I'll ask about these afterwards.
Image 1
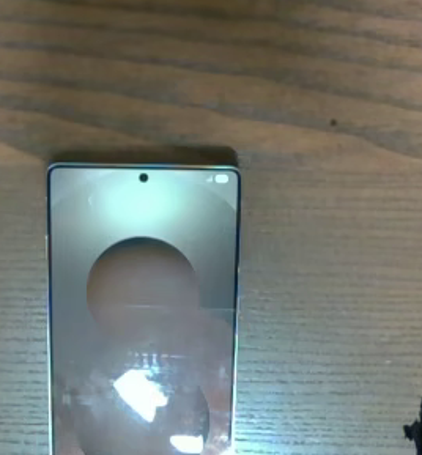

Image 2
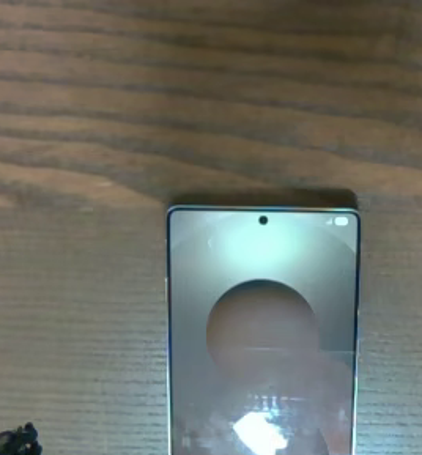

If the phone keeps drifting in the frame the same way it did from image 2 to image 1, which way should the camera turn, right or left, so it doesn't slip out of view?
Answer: Left
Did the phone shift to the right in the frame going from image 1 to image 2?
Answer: Yes
